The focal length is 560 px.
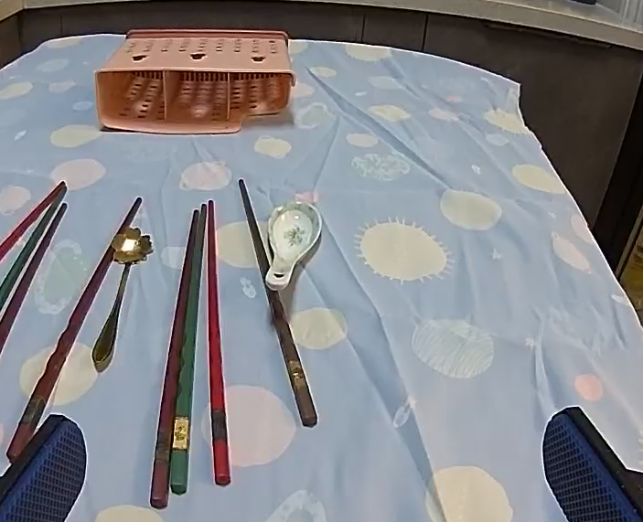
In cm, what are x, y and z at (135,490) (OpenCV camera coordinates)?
(-8.4, 10.4, 23.4)

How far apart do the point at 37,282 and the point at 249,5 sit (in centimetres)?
80.8

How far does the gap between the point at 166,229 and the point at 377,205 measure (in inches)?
6.45

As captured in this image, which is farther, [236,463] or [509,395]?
[509,395]

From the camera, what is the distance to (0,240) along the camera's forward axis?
37.0 cm

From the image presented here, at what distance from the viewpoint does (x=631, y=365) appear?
327 mm

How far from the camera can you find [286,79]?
56.9cm

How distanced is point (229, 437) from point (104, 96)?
385mm

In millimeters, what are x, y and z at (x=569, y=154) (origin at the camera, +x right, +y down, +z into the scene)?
(564, -244, 1192)

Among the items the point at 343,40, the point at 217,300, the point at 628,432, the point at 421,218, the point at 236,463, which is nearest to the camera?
the point at 236,463

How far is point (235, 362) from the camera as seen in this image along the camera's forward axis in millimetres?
305

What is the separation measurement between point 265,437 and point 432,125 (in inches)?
16.46

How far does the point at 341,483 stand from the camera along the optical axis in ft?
0.815

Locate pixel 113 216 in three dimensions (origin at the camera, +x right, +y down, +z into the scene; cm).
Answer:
(-15.5, -3.4, 40.5)

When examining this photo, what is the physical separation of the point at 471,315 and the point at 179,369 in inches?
7.09

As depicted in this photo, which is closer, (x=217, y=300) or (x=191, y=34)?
(x=217, y=300)

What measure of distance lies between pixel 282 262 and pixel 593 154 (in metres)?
1.086

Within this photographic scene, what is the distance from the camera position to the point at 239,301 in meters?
0.346

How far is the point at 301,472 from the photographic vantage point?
0.252 m

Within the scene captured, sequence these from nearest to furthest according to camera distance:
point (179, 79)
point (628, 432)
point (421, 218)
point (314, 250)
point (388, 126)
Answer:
point (628, 432) → point (314, 250) → point (421, 218) → point (388, 126) → point (179, 79)

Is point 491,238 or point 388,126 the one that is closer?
point 491,238

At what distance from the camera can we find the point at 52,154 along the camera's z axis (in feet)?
1.551

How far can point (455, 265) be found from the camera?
389mm
